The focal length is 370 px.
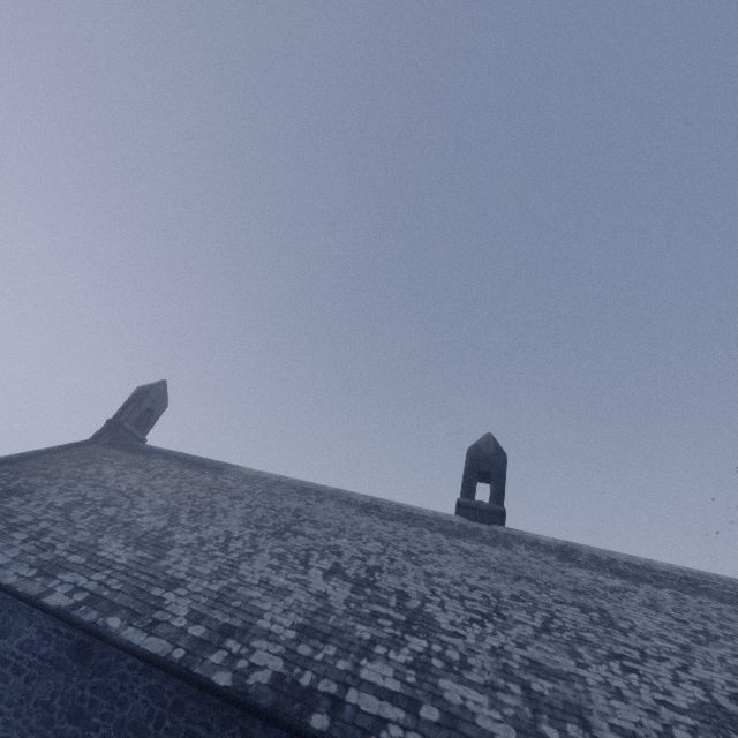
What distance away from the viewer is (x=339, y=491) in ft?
51.6

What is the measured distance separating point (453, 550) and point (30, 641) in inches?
435

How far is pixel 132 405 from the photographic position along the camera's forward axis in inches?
830

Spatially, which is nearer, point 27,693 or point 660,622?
point 27,693

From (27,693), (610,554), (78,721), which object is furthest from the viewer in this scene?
(610,554)

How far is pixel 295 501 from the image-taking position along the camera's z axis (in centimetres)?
1477

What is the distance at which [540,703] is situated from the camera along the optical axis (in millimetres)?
6969

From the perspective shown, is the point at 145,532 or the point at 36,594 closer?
the point at 36,594

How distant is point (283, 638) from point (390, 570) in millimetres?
3728

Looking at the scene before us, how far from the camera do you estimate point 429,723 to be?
21.0 ft

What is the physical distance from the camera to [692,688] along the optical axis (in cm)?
756

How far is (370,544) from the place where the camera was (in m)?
12.0

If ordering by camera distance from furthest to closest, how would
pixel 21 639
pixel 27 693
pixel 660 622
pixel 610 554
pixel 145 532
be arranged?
pixel 610 554
pixel 145 532
pixel 660 622
pixel 21 639
pixel 27 693

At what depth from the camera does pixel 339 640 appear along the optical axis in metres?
8.00

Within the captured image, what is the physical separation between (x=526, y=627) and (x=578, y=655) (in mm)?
1123

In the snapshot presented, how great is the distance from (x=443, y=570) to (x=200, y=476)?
11029 mm

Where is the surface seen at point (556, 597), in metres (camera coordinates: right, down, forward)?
(5.20, 6.35, 10.24)

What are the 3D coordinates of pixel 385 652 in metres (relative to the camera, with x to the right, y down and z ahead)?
(0.35, 5.98, 7.80)

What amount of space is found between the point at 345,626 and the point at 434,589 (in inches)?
113

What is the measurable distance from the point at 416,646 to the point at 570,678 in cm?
315

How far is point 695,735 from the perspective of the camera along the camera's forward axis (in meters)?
6.59

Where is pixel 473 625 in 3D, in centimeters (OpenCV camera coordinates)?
(250, 615, 885)

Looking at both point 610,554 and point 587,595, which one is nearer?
point 587,595
